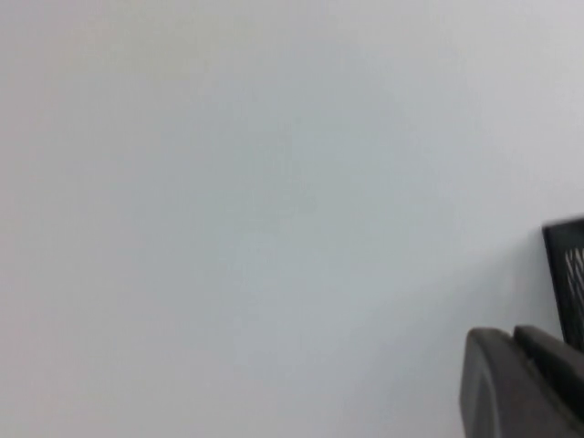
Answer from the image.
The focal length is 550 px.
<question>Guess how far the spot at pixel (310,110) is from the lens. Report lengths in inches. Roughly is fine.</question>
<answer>Around 24in.</answer>
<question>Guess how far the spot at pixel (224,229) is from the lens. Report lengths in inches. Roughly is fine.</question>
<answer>Around 23in.</answer>
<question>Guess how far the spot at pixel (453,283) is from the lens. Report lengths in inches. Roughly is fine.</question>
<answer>Around 24in.</answer>
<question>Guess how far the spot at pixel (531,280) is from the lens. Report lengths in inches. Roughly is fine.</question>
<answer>Around 24in.</answer>
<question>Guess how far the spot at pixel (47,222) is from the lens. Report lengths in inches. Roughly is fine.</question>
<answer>Around 23in.</answer>
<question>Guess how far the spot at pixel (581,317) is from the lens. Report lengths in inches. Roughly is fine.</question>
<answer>Around 22in.</answer>
